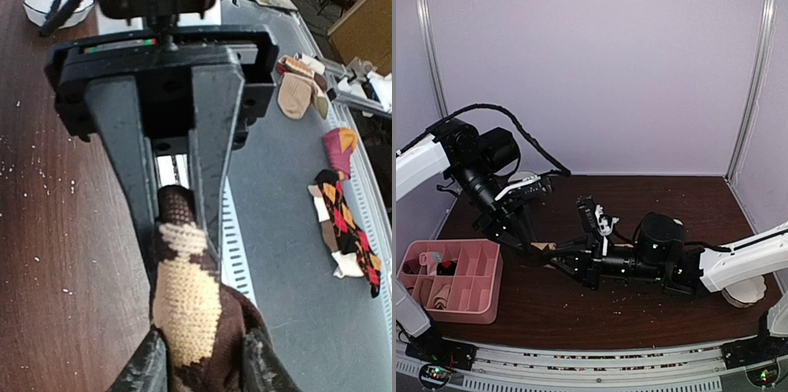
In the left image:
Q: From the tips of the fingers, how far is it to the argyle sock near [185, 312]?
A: 0.8 inches
